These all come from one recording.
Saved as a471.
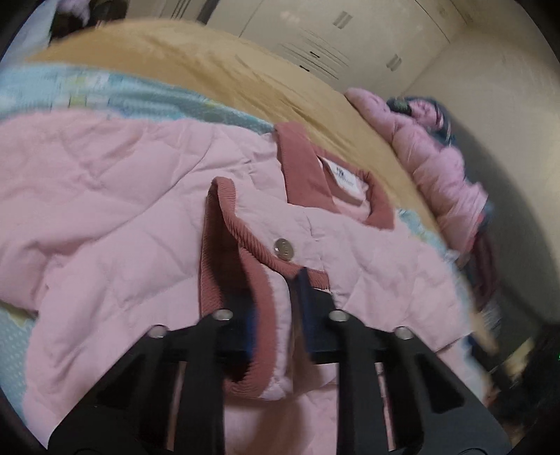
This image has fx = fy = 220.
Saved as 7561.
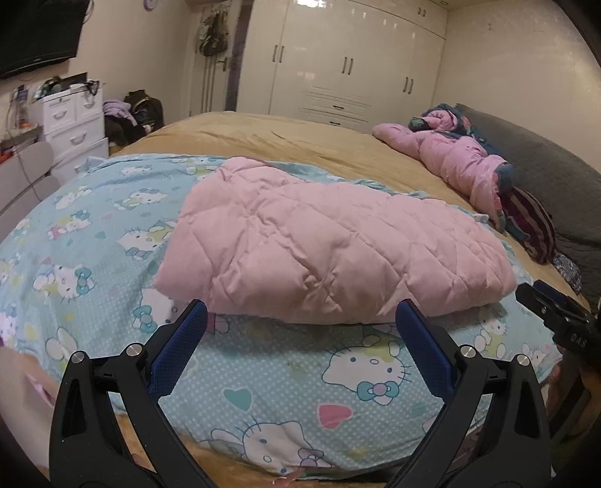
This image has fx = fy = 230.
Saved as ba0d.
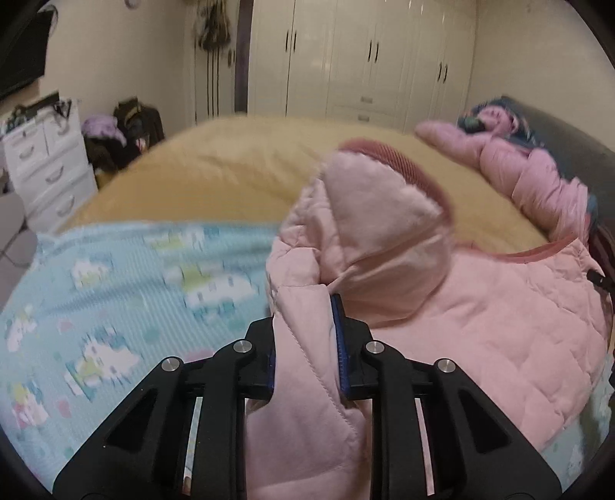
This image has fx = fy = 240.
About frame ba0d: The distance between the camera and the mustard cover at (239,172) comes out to 23 inches.
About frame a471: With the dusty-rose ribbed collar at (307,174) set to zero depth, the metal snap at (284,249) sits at -4 inches.
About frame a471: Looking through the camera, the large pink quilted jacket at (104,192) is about 4 inches away.
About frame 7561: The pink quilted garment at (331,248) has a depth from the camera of 9 inches.
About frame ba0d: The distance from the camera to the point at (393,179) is 5 inches.
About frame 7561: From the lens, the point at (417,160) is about 52 inches away.
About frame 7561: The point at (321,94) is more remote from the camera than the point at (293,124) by 34 inches.
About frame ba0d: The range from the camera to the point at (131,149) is 43 inches.
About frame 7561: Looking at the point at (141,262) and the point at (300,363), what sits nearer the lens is the point at (300,363).
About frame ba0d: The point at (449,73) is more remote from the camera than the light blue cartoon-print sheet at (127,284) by 56 inches.
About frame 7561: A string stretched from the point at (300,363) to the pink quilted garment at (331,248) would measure 5 inches.
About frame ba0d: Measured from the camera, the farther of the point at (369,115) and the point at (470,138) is the point at (369,115).
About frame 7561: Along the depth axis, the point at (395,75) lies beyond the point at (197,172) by 60 inches.
